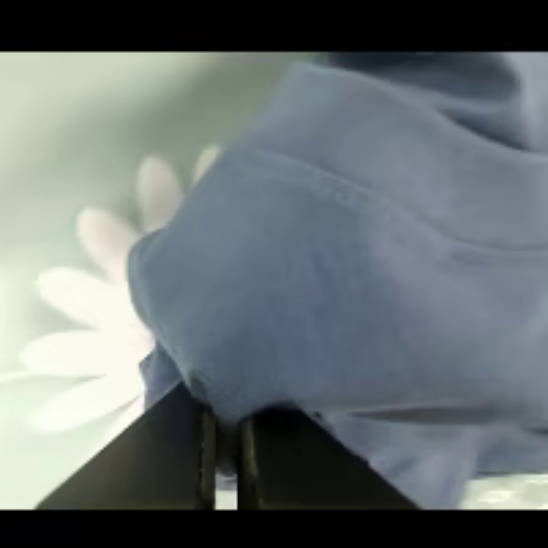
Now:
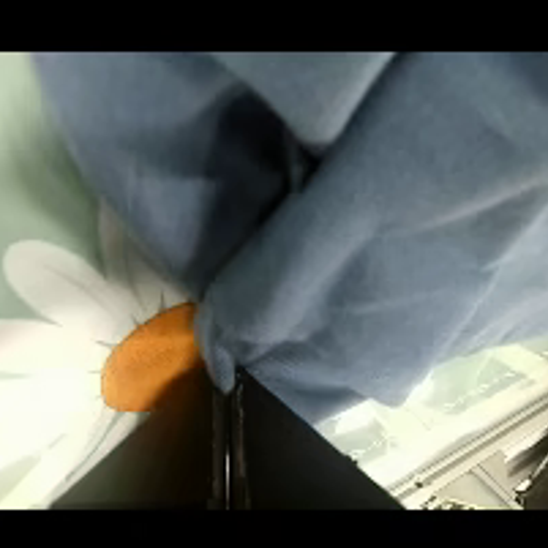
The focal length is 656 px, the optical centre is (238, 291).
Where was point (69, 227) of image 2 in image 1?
[115, 201]
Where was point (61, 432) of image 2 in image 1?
[130, 396]
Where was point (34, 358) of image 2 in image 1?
[100, 313]
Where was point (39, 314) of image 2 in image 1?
[101, 273]
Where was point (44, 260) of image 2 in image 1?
[101, 226]
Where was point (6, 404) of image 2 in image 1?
[83, 355]
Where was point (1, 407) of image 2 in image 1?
[79, 357]
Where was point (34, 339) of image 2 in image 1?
[99, 295]
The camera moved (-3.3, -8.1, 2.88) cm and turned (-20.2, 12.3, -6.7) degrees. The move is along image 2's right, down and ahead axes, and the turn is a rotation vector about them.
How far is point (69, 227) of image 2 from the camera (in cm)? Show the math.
In image 1: (115, 201)
Lens distortion: small
With the camera's turn undone = (115, 201) rotated by (20.2, -12.3, 6.7) degrees = (-39, -102)
Shift in y = -102 − 227 = -329 px
Pixels from centre = -102 − 291 = -393 px
Depth = (focal length × move down − pixels from centre × move ahead) / shift = (656 × (-8.1) − (-393) × 2.88) / (-329) = (-5313.6 − (-1131.84)) / (-329) = -4181.76 / (-329) = 12.7 cm
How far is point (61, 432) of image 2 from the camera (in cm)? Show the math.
In image 1: (130, 396)
Lens distortion: small
With the camera's turn undone = (130, 396) rotated by (20.2, -12.3, 6.7) degrees = (-24, 138)
Shift in y = 138 − 432 = -294 px
Pixels from centre = 138 − 291 = -153 px
Depth = (focal length × move down − pixels from centre × move ahead) / shift = (656 × (-8.1) − (-153) × 2.88) / (-294) = (-5313.6 − (-440.64)) / (-294) = -4872.96 / (-294) = 16.6 cm
